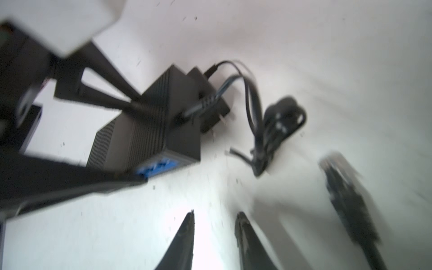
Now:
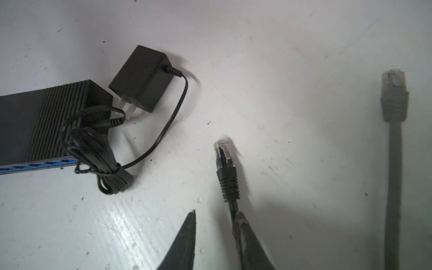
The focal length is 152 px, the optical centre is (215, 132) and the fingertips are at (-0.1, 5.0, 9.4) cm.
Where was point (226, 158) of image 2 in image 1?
[344, 181]
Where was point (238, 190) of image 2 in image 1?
[376, 230]
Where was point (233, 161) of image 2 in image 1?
[355, 187]
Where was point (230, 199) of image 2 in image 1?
[364, 242]
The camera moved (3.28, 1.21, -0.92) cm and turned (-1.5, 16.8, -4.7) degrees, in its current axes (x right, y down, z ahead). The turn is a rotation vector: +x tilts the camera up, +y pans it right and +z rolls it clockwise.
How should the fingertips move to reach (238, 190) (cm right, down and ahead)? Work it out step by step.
Same point in image 1: (376, 230)
Lens distortion: small
Without the rotation = (376, 230) rotated by (1.5, -16.8, 4.7) degrees = (295, 214)
Parallax in x = 295 − 238 = 57 px
Pixels from centre = 295 − 215 = 80 px
Depth = (focal length × move right − pixels from centre × move ahead) / parallax = (152 × 3.28 − 80 × (-0.92)) / 57 = (498.56 − (-73.6)) / 57 = 572.16 / 57 = 10.0 cm
Right of the camera ≈ 1.5 cm
Down from the camera ≈ 3.6 cm
From the fingertips = (right, down, depth) − fingertips = (1.5, 3.6, 10.0) − (-0.1, 5.0, 9.4) = (1.6, -1.4, 0.6) cm
Between the fingers? maybe
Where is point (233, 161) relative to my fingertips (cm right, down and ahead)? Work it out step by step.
Same point in image 1: (355, 187)
Lens distortion: small
Without the rotation = (355, 187) rotated by (1.5, -16.8, 4.7) degrees = (284, 181)
Parallax in x = 284 − 233 = 51 px
Pixels from centre = 284 − 215 = 69 px
Depth = (focal length × move right − pixels from centre × move ahead) / parallax = (152 × 3.28 − 69 × (-0.92)) / 51 = (498.56 − (-63.48)) / 51 = 562.04 / 51 = 11.0 cm
Right of the camera = (x − centre x) × depth / focal length = (233 − 215) × 11.0 / 152 = 1.3 cm
Down from the camera = (y − centre y) × depth / focal length = (161 − 132) × 11.0 / 152 = 2.1 cm
From the fingertips = (right, down, depth) − fingertips = (1.3, 2.1, 11.0) − (-0.1, 5.0, 9.4) = (1.4, -2.9, 1.6) cm
Between the fingers? no
